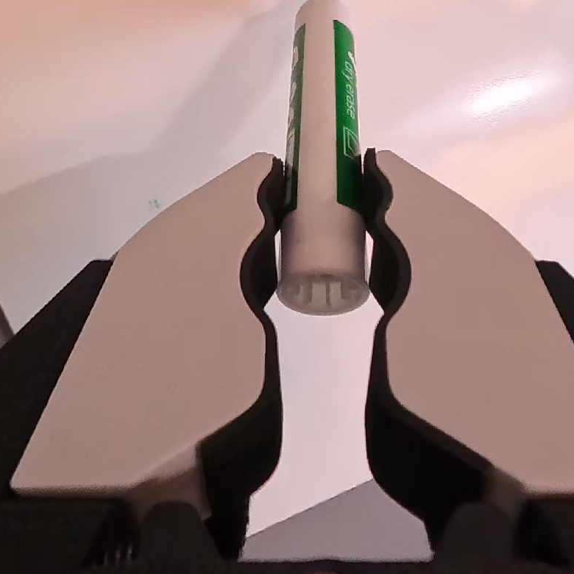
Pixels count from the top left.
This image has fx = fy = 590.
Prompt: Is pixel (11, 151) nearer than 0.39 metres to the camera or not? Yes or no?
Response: yes

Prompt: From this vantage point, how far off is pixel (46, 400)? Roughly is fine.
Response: 0.08 metres

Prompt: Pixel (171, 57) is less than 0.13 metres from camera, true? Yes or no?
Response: no

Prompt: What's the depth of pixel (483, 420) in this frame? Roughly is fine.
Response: 0.07 metres

